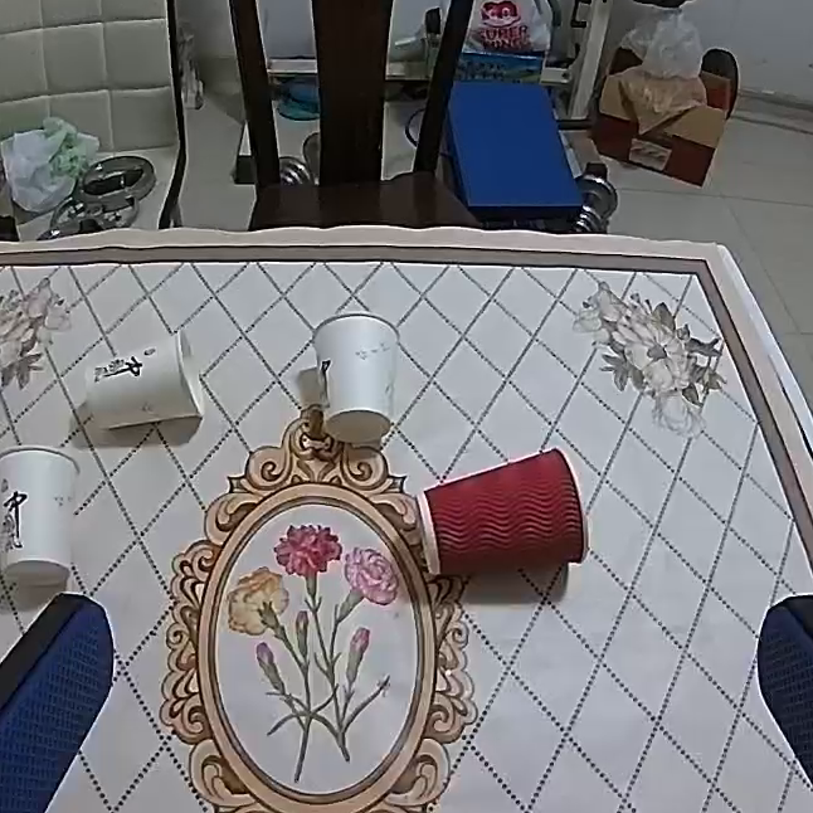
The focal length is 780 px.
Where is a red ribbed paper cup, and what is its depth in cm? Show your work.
Location: (514, 515)
Edge pixels: (422, 527), (581, 503)
Span in the image = sqrt((581 - 422)**2 + (527 - 503)**2) = 161 px
Physical span ~ 11.1 cm
Depth = focal length * physical span / span in the image = 780 * 11.1 / 161 = 53.8 cm
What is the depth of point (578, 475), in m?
0.637
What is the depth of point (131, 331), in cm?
69.6
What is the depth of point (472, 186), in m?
1.737
